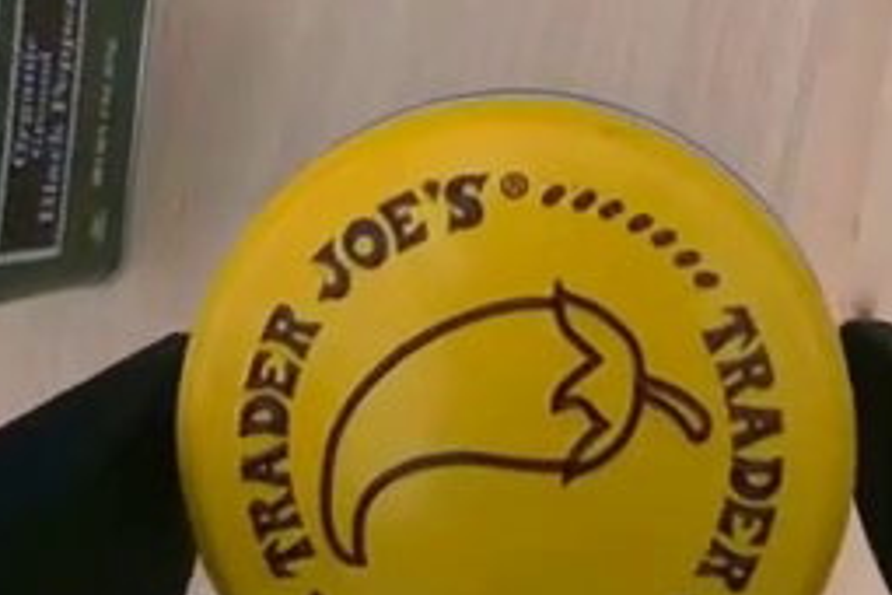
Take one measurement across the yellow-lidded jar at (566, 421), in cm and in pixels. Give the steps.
Physical size ≈ 4.6 cm
Edge pixels: (198, 539), (838, 334)
Size in pixels = √((838 - 198)² + (539 - 334)²) = 672 px
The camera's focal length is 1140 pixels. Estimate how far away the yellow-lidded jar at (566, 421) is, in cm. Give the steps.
Depth = focal length × physical size / size in pixels = 1140 × 4.6 / 672 = 7.8 cm
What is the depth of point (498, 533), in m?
0.07
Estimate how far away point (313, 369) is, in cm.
7.7
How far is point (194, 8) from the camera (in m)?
0.19
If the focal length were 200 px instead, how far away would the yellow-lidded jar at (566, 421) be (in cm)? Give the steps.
Depth = focal length × physical size / size in pixels = 200 × 4.6 / 672 = 1.4 cm
